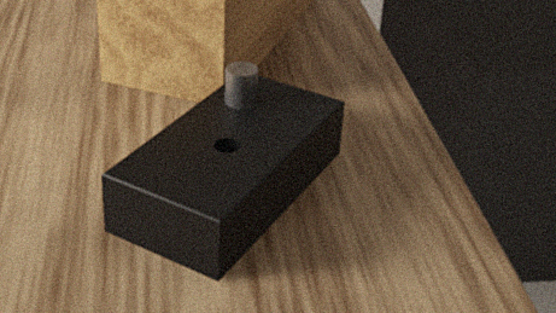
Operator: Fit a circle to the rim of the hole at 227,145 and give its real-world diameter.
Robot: 9 mm
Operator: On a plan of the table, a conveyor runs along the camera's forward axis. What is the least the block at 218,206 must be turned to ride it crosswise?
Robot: 61°
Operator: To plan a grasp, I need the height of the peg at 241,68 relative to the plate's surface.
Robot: 13 mm
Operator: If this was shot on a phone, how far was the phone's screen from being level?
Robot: 57°
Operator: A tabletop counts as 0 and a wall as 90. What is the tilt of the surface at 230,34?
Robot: 90°
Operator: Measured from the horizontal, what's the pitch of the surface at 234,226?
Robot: 90°
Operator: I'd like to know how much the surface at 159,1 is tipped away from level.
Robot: 90°
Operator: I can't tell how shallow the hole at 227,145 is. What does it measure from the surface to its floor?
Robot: 5 mm
